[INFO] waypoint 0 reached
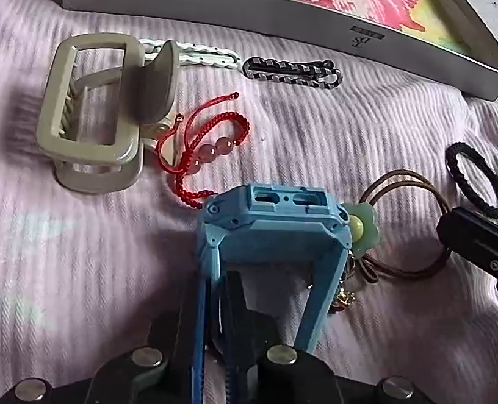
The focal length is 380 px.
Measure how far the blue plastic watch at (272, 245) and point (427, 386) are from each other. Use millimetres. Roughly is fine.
95 millimeters.
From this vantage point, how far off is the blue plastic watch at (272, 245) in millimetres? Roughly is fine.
127 millimeters.
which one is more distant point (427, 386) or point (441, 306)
Point (441, 306).
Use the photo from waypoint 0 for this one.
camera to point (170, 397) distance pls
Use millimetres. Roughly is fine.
70 millimeters.
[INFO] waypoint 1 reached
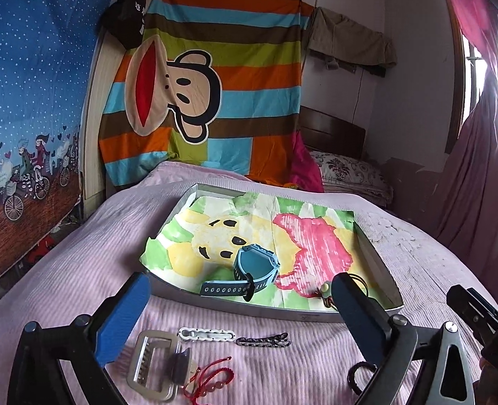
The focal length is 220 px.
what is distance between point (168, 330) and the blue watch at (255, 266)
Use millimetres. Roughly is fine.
126 millimeters.
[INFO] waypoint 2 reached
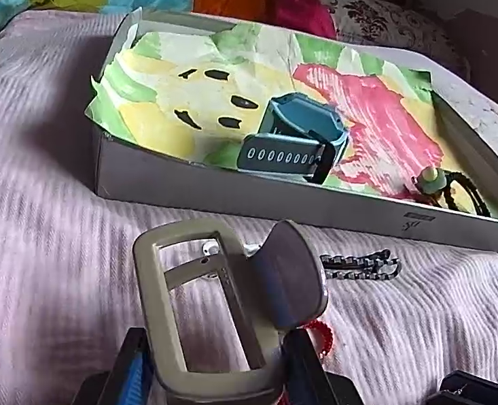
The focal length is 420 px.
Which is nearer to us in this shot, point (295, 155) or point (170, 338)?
Point (170, 338).
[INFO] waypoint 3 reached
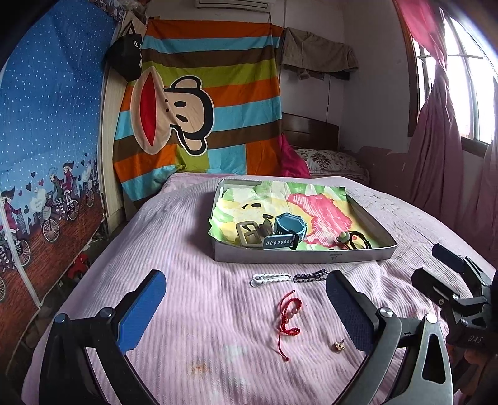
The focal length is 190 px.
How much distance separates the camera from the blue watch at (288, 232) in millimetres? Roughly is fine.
267 millimeters.
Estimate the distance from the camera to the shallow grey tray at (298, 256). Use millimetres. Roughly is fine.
261 millimeters.
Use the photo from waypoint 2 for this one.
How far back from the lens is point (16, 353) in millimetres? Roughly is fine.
108 millimeters.
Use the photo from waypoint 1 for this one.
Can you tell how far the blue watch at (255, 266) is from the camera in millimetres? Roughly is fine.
254 millimeters.
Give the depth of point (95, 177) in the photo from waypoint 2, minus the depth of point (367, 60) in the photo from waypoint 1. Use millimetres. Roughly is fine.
-1106 millimeters.
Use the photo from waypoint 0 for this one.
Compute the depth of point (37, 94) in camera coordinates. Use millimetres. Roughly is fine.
135 millimeters.
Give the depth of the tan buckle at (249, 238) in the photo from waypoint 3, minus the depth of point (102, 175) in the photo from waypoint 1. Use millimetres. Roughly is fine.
-890 millimeters.
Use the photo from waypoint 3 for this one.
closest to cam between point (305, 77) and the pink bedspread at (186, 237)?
The pink bedspread at (186, 237).
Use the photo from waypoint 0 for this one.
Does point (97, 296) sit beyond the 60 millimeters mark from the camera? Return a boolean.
True
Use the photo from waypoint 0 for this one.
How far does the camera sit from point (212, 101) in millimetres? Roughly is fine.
167 millimeters.
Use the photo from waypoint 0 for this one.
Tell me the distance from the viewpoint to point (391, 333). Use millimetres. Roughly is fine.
148 millimeters.
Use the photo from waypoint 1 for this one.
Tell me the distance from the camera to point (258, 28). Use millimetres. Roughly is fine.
1253 millimeters.
